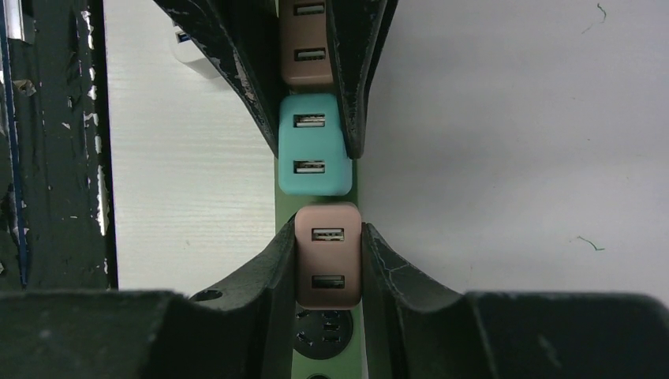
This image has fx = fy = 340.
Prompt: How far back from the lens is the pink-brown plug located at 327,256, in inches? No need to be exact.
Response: Approximately 5 in.

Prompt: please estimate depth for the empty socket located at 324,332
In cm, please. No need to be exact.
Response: Estimated at 18 cm.

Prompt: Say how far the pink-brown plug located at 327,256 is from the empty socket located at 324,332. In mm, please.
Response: It comes to 73 mm.

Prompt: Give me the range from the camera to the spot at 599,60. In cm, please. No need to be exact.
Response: The spot at 599,60 sits about 20 cm away.

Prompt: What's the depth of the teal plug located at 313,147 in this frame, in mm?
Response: Roughly 133 mm from the viewpoint.

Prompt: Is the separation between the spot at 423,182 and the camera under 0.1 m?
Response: Nope

